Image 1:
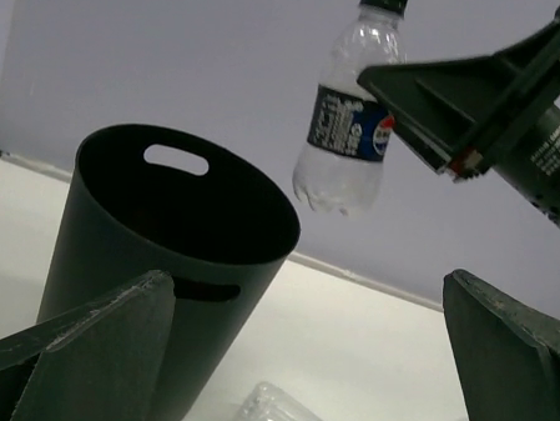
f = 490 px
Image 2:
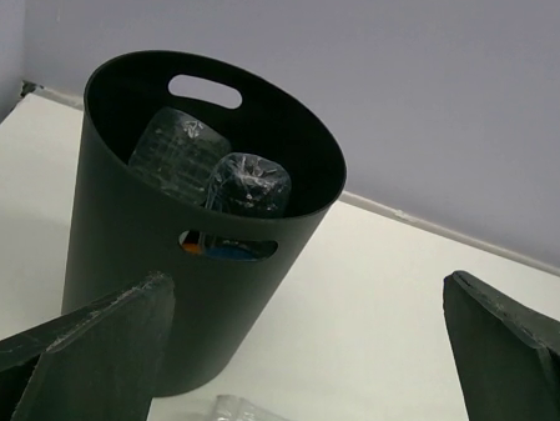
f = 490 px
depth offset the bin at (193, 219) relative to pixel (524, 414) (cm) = 20.3
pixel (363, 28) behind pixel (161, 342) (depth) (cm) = 50.7
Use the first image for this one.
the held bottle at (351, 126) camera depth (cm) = 31.6
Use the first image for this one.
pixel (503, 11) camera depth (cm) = 67.3
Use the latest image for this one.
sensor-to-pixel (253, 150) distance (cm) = 46.8
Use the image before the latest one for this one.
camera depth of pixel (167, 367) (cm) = 41.1
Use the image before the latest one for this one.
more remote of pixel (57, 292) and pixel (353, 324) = pixel (353, 324)
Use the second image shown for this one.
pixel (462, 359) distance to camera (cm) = 12.9
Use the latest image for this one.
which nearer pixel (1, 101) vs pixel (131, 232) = pixel (131, 232)
